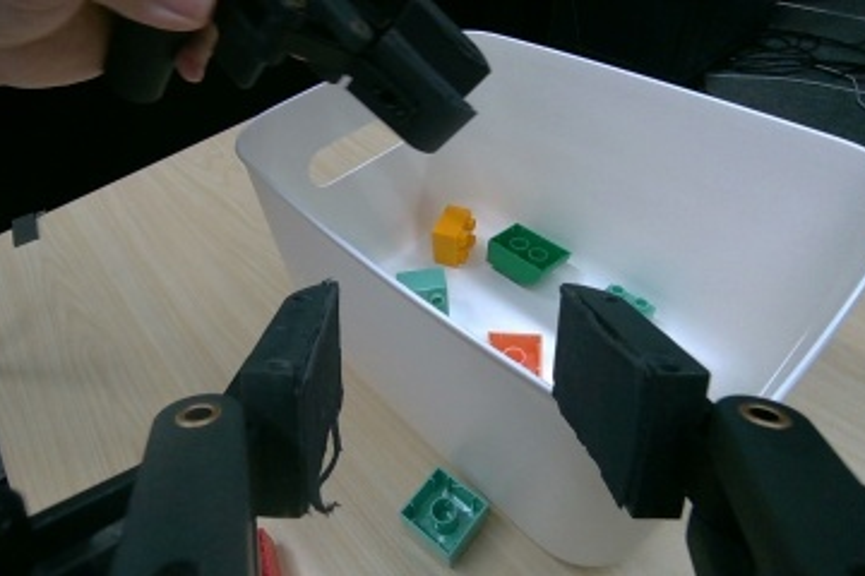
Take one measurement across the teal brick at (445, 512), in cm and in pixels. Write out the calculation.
Physical size ≈ 3.2 cm
Opposite edges: (424, 539), (467, 487)
Apparent size = √((467 - 424)² + (539 - 487)²) = 67 px
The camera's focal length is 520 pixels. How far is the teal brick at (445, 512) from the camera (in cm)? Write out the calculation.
Distance = focal length · physical size / apparent size = 520 · 3.2 / 67 = 24.8 cm
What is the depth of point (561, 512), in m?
0.21
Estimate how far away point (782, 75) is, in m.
1.75
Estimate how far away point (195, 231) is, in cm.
45.5
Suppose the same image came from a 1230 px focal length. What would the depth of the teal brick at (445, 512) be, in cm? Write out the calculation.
Distance = focal length · physical size / apparent size = 1230 · 3.2 / 67 = 58.7 cm
